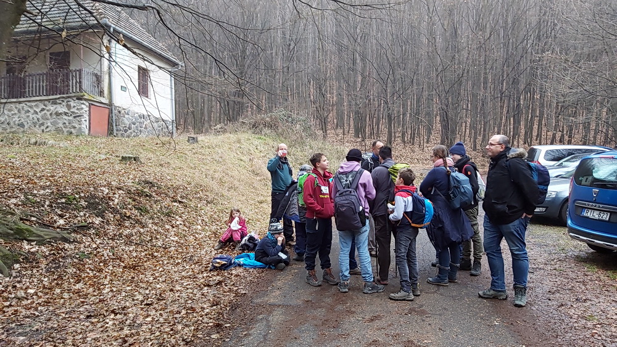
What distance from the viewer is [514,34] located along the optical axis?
86.9 ft

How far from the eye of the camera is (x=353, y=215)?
15.5 feet

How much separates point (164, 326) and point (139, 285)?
1.56 metres

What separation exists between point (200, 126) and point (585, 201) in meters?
28.5

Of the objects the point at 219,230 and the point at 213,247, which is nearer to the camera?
the point at 213,247

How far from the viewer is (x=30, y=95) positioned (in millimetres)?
15172

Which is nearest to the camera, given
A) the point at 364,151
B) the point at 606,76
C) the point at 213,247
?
the point at 213,247

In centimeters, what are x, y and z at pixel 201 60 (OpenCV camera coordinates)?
(-813, -862, 2858)

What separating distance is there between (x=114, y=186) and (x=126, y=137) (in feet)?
30.6

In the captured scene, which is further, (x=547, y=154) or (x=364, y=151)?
(x=364, y=151)

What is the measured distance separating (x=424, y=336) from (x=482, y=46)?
2749 cm

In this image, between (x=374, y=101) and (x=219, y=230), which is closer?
(x=219, y=230)

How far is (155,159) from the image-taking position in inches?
490

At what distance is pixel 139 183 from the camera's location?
9.19m

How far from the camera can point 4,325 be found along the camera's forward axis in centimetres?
413

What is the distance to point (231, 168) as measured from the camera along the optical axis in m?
13.9

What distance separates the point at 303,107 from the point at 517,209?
2777cm

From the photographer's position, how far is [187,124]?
33344mm

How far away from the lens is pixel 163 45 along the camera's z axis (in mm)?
22219

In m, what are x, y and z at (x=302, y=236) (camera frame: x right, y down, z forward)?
(-0.11, 1.11, 6.57)

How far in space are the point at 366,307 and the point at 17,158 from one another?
9918mm

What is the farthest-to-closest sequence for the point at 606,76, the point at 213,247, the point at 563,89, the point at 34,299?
the point at 563,89
the point at 606,76
the point at 213,247
the point at 34,299

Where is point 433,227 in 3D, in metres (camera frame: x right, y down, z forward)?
(1.67, 0.72, 5.02)
